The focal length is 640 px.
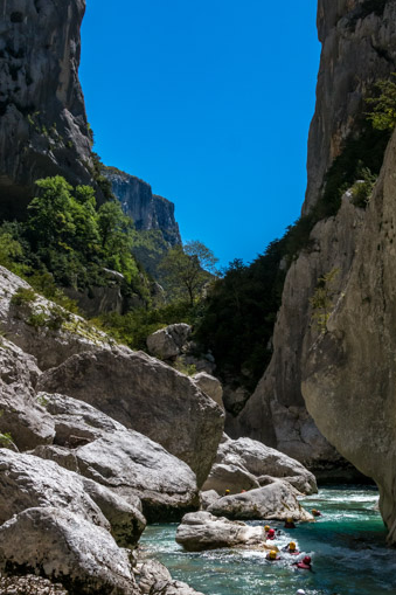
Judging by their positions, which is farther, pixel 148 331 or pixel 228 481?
pixel 148 331

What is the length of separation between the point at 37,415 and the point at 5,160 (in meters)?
46.9

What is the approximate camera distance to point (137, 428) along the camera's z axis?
1769 centimetres

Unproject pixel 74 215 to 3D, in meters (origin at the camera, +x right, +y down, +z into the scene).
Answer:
(-11.21, -7.35, 58.94)

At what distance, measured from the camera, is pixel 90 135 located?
71443 millimetres

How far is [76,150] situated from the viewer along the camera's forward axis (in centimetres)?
6432

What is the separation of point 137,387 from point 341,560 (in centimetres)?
781

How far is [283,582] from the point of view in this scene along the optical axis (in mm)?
10624

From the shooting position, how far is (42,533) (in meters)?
5.99

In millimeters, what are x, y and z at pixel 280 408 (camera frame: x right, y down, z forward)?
(5179, 6935, 39312)

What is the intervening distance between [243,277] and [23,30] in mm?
30535

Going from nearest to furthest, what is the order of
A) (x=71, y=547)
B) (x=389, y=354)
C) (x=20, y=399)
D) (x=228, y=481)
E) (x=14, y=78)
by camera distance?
(x=71, y=547) → (x=20, y=399) → (x=389, y=354) → (x=228, y=481) → (x=14, y=78)

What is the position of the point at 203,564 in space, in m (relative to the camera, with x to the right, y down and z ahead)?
(0.11, 5.05, 11.79)

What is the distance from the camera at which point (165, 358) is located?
40.3 m

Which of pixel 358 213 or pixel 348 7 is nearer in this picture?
pixel 358 213

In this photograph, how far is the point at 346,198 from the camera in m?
36.9

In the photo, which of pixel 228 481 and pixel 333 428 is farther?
pixel 228 481

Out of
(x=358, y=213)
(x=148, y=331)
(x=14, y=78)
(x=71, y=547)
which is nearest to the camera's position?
(x=71, y=547)

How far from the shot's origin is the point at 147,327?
48.4m

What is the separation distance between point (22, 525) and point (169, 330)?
37423mm

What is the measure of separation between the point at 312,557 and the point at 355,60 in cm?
4124

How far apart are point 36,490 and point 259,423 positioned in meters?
34.2

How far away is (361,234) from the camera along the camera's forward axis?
690 inches
